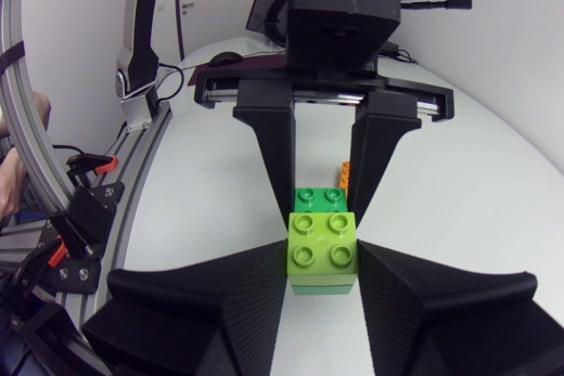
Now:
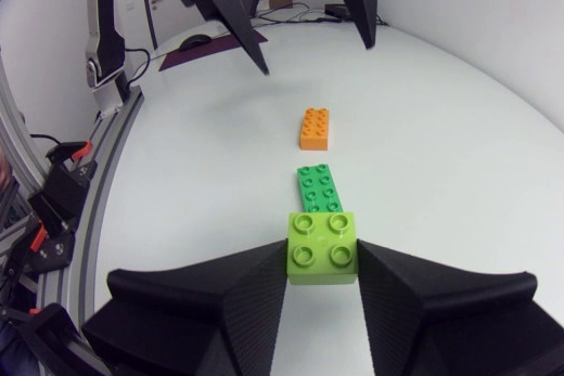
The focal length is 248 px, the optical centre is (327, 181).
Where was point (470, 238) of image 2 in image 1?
hidden
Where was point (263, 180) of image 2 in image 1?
hidden
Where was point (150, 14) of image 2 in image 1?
[179, 19]
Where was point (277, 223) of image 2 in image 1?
hidden
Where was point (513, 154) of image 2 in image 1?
[524, 209]
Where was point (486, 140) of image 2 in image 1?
[501, 195]
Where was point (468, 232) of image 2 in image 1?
hidden
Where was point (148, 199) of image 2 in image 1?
[179, 228]
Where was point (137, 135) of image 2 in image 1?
[165, 155]
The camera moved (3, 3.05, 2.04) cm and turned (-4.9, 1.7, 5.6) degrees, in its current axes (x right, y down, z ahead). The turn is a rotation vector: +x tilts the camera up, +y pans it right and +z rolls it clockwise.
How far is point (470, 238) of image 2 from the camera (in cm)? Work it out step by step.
Match in image 1: hidden, so can't triangulate
Depth by eye ≈ 20.9 cm
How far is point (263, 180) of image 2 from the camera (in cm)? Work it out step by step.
Match in image 1: hidden, so can't triangulate
Depth by eye ≈ 25.8 cm
